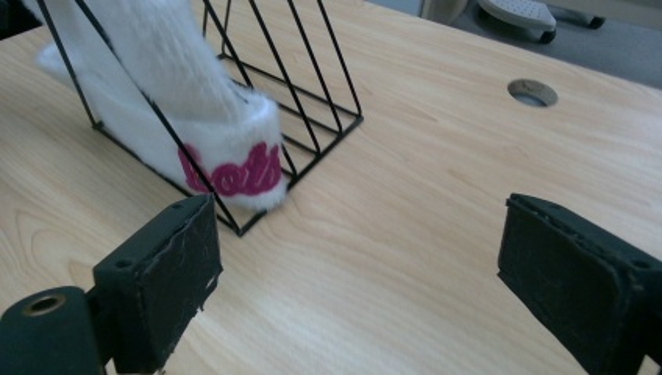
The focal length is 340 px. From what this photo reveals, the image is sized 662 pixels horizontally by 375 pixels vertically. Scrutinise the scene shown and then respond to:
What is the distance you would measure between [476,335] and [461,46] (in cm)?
34.4

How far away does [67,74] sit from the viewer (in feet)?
0.825

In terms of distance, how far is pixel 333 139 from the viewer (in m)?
0.302

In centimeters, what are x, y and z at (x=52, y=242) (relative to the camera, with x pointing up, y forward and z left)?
(-3.9, 23.3, 19.2)

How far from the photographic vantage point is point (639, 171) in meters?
0.283

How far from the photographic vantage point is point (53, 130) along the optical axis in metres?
0.307

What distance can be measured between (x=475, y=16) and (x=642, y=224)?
5.900 ft

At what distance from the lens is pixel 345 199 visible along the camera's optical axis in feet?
0.855

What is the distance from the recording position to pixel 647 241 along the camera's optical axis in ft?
0.789

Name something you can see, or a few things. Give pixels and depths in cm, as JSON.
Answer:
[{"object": "hat", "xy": [194, 133], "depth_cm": 20.7}]

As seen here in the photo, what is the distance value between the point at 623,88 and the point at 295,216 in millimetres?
377

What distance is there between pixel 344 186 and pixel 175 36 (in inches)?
6.07

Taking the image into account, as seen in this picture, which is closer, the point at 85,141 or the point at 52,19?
the point at 52,19

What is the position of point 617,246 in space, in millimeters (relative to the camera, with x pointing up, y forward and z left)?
(-11, 65, -55)

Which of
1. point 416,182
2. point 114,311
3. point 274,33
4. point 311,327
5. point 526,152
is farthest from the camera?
point 274,33

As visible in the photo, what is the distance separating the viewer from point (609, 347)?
0.202 ft

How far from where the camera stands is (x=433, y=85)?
35.9cm

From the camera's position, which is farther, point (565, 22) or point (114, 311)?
point (565, 22)
